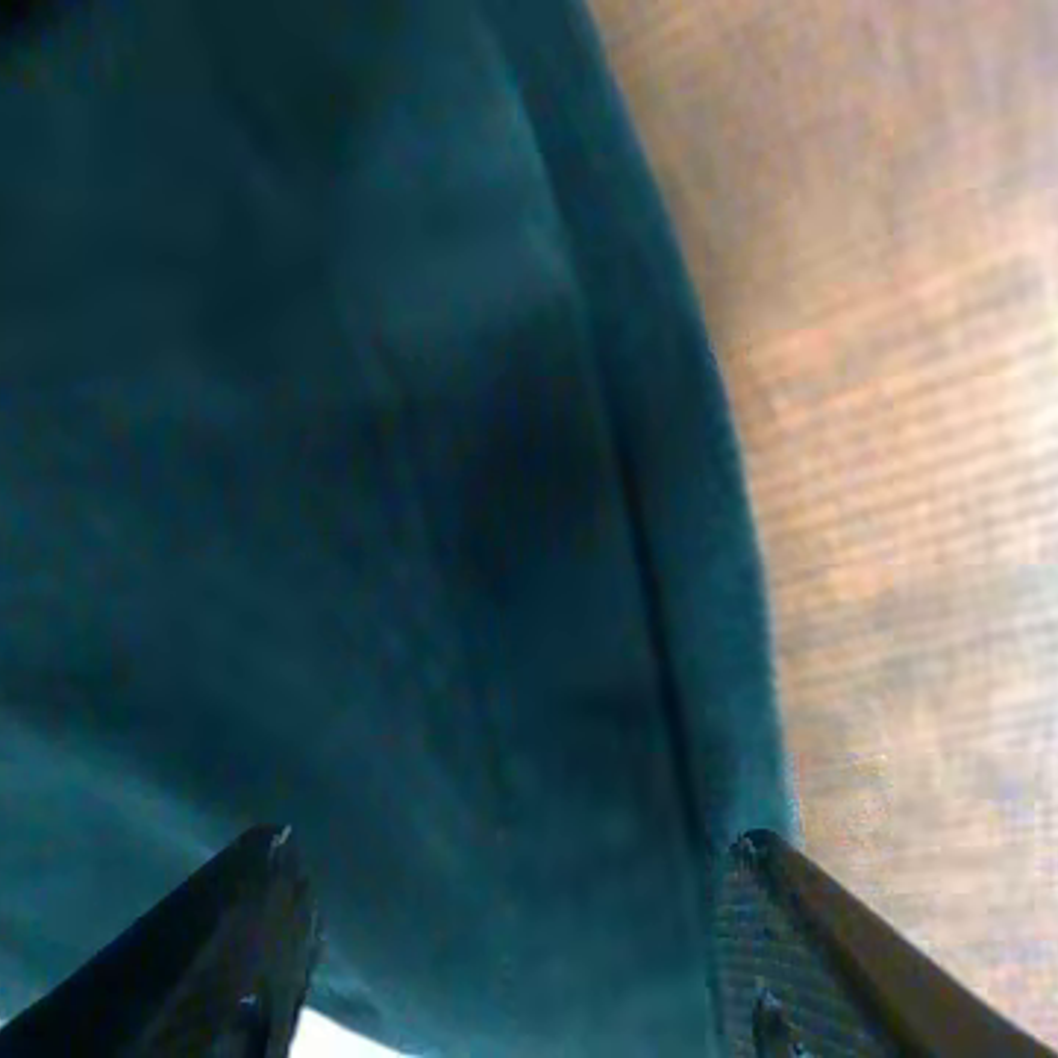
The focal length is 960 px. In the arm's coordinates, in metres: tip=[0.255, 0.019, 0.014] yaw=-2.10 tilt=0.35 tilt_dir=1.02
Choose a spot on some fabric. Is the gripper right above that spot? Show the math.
Fabric: at (160, 501)
Where the gripper would land: (567, 757)
Error right in the picture ~ -0.053 m
Error up in the picture ~ 0.025 m
Picture right, in the arm's axes = (cos(yaw), sin(yaw)) = (cos(-2.10), sin(-2.10)) = (-0.505, -0.863)
Picture up, in the arm's axes = (-sin(yaw), cos(yaw)) = (0.863, -0.505)
Move = error right * picture right + error up * picture up = -0.053 * (-0.505, -0.863) + 0.025 * (0.863, -0.505) = (0.048, 0.033) m
Goal = tip + move = (0.255, 0.019) + (0.048, 0.033) = (0.303, 0.052) m
Distance to move = sqrt(0.048**2 + 0.033**2) = 0.058 m
Lined up (within 0.02 m)? 0.058 >= 0.02, so no
